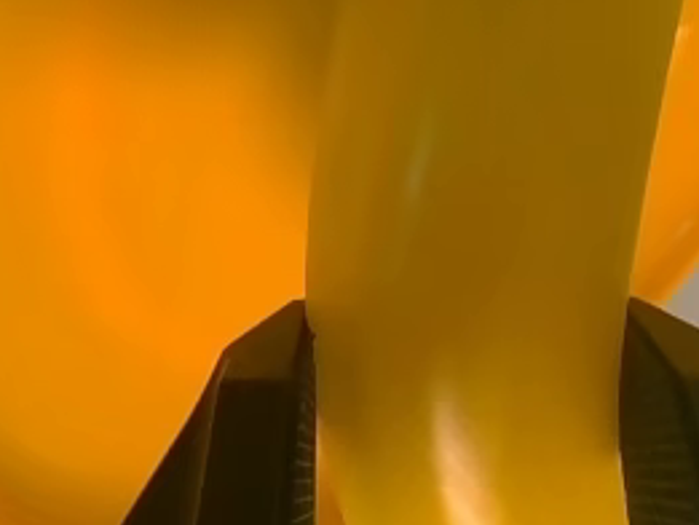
please estimate depth for the toy banana at (x=491, y=218)
Give it in centimeters. Answer in a sentence.
Answer:
From the lens, the toy banana at (x=491, y=218) is about 10.3 cm away.
please estimate depth for the yellow plate at (x=46, y=218)
Give it in centimeters. Answer in a sentence.
Answer:
From the lens, the yellow plate at (x=46, y=218) is about 13.8 cm away.
please estimate depth for the spot at (x=432, y=38)
Give it in centimeters. Answer in a sentence.
Answer:
From the lens, the spot at (x=432, y=38) is about 10.1 cm away.
please estimate depth for the spot at (x=124, y=44)
Give it in centimeters. Answer in a sentence.
Answer:
From the lens, the spot at (x=124, y=44) is about 13.0 cm away.
please estimate depth for the spot at (x=507, y=320)
Give it in centimeters. Answer in a sentence.
Answer:
From the lens, the spot at (x=507, y=320) is about 10.6 cm away.
